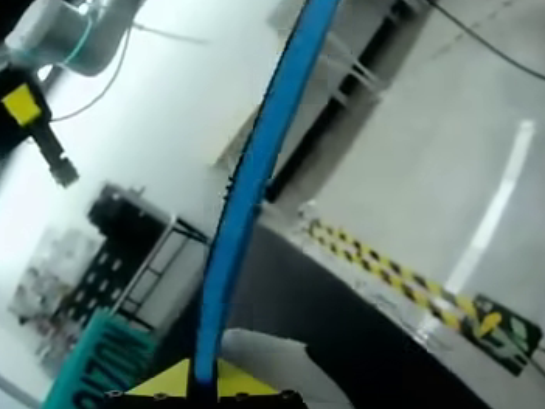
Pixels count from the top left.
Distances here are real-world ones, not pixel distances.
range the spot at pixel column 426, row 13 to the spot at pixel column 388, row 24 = 0.6m
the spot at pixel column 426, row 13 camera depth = 2.7m
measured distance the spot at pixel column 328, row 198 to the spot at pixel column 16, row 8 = 3.3m
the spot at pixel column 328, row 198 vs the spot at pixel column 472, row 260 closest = the spot at pixel column 472, row 260
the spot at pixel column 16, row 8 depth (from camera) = 2.0m
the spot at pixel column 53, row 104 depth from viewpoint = 2.5m
